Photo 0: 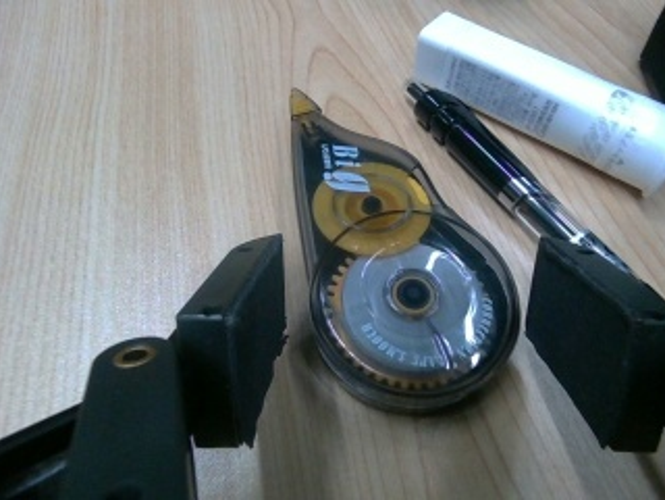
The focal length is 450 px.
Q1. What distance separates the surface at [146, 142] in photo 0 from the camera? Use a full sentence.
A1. From the lens, the surface at [146, 142] in photo 0 is about 147 millimetres away.

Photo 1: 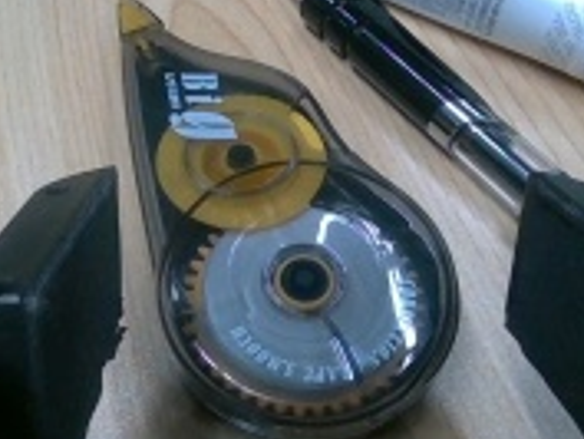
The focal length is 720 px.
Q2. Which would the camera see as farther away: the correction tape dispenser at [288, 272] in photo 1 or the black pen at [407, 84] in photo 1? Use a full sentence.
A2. Of the correction tape dispenser at [288, 272] in photo 1 and the black pen at [407, 84] in photo 1, the camera is farther from the black pen.

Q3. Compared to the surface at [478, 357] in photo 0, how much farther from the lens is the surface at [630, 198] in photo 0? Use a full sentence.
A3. The depth of the surface at [630, 198] in photo 0 exceeds that of the surface at [478, 357] in photo 0 by 39 millimetres.

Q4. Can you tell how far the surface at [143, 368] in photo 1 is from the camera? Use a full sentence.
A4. The camera's distance to the surface at [143, 368] in photo 1 comes out to 123 millimetres.

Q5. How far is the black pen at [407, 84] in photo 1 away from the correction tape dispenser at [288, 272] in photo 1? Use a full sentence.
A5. The estimated distance from the correction tape dispenser at [288, 272] in photo 1 to the black pen at [407, 84] in photo 1 is 54 millimetres.

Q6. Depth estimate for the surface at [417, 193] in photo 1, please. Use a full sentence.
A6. The camera's distance to the surface at [417, 193] in photo 1 comes out to 145 millimetres.

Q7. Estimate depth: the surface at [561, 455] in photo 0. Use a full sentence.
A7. The picture puts the surface at [561, 455] in photo 0 at a depth of 98 millimetres.

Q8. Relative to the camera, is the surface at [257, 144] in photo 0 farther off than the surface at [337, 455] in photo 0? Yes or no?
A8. Yes.

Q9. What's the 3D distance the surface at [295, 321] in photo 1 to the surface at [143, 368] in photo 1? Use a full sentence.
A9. distance from the surface at [295, 321] in photo 1 to the surface at [143, 368] in photo 1 is roughly 29 millimetres

